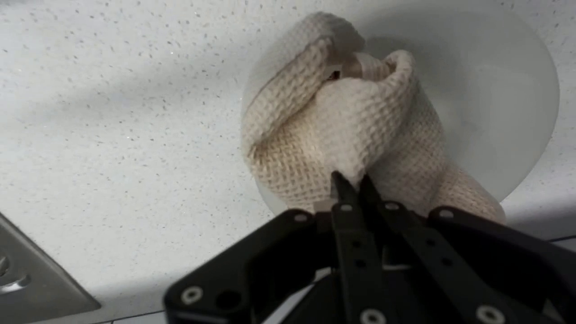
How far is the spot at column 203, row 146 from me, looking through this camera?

Approximately 302 mm.

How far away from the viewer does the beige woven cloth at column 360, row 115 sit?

Approximately 141 mm.

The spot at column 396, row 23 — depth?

Approximately 241 mm.

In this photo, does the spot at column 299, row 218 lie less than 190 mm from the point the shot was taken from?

Yes.

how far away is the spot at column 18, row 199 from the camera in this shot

Approximately 335 mm.

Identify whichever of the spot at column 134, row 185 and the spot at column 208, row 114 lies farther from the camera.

The spot at column 134, row 185.

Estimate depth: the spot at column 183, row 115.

Approximately 283 mm.

